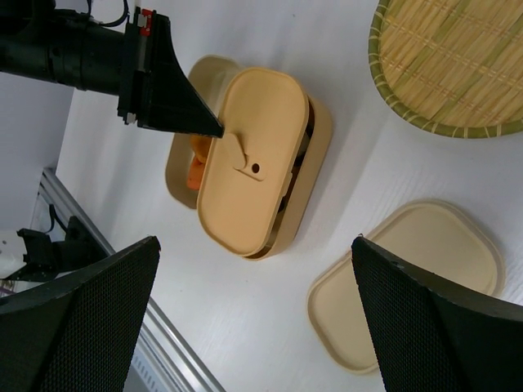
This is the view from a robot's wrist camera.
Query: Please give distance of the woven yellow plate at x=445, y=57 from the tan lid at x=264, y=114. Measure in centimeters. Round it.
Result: 17
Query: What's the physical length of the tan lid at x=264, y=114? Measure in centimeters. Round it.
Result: 19
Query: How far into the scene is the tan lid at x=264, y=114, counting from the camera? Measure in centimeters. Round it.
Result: 33
